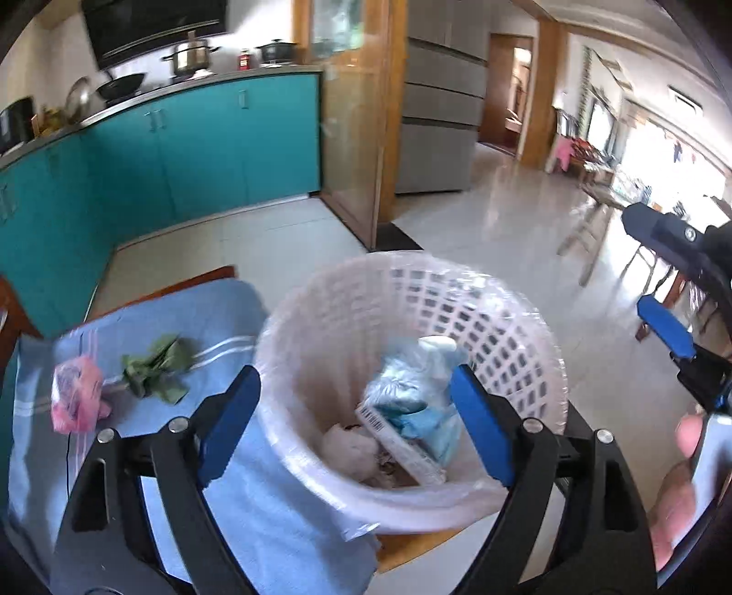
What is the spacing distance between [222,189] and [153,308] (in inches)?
48.24

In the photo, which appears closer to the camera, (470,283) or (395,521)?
(395,521)

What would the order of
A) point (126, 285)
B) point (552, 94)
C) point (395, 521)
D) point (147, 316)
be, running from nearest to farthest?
1. point (395, 521)
2. point (147, 316)
3. point (126, 285)
4. point (552, 94)

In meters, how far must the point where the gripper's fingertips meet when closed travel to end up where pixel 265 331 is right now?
0.12

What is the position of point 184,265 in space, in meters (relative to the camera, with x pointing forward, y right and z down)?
(1.078, -0.753, -0.132)

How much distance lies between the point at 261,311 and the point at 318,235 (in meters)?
1.00

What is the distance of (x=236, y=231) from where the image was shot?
1289 mm

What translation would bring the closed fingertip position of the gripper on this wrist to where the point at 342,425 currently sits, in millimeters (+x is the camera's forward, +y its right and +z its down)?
(187, -14, 125)

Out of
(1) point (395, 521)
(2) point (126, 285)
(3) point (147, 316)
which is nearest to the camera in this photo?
(1) point (395, 521)

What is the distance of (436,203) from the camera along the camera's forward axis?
162.9cm

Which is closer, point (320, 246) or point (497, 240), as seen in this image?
point (320, 246)

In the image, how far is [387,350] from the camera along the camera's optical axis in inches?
15.29

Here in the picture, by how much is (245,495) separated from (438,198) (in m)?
1.82

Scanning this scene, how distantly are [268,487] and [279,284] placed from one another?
0.90m

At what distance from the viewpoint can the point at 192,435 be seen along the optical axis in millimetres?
63

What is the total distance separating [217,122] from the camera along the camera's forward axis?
1.05 meters

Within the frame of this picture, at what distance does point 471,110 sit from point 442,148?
0.35m

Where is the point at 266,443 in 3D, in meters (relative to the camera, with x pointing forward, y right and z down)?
(0.196, -0.070, 0.119)

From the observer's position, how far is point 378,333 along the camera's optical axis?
0.37 metres

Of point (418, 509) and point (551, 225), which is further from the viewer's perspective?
point (551, 225)

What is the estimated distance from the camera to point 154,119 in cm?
87.4

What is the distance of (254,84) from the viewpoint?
1.01 meters

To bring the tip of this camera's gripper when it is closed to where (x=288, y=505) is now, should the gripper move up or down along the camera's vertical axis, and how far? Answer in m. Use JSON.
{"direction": "down", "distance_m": 0.119}

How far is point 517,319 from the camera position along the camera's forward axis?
0.879 feet

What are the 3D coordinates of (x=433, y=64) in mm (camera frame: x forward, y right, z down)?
(1107, 434, -1261)

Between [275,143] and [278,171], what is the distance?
162 mm

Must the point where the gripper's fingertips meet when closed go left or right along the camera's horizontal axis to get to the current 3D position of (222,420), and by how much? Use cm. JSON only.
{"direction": "left", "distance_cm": 4.0}
